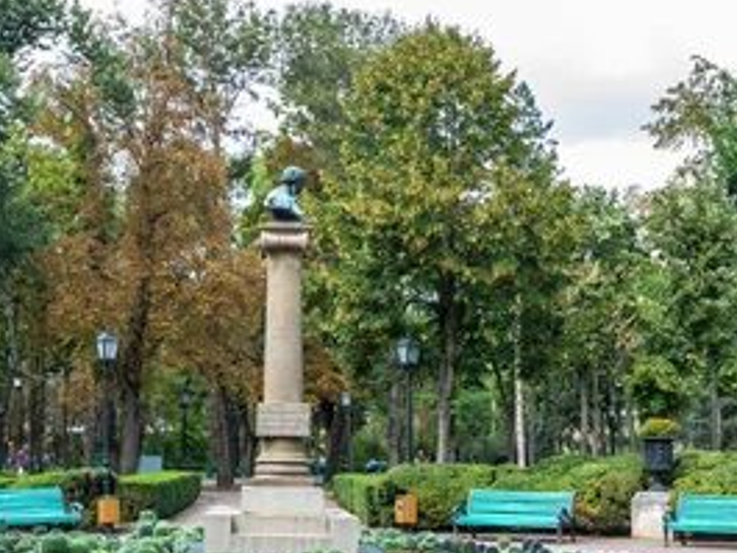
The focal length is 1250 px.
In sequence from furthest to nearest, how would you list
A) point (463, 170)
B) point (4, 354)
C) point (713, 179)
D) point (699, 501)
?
point (4, 354)
point (713, 179)
point (463, 170)
point (699, 501)

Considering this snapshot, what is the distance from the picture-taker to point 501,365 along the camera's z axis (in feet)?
115

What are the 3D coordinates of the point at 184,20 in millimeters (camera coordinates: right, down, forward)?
(-6702, -9336, 45273)

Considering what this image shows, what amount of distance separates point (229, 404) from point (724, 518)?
1143 inches

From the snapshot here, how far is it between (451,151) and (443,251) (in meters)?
2.83

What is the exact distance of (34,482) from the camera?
23821 mm

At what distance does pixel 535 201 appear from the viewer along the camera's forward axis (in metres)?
29.5

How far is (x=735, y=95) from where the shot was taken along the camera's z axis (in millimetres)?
42766

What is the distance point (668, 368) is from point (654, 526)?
973 cm

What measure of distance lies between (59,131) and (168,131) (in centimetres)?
291

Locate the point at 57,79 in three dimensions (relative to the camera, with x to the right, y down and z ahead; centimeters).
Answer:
(-859, -545, 3398)

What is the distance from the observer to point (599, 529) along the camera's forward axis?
965 inches

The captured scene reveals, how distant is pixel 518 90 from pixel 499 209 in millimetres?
7135

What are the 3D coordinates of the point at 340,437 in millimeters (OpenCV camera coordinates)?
(-1118, 6375, 49424)

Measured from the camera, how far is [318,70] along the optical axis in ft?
151

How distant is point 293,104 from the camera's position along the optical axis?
45.4 meters

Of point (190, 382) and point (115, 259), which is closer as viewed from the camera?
point (115, 259)

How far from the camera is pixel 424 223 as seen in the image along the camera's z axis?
2976 cm

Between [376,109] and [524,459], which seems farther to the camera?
[524,459]

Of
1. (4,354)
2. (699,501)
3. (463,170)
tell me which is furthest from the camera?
(4,354)

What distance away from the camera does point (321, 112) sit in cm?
4563

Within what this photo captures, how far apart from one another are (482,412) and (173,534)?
177 ft

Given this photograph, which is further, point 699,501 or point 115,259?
point 115,259
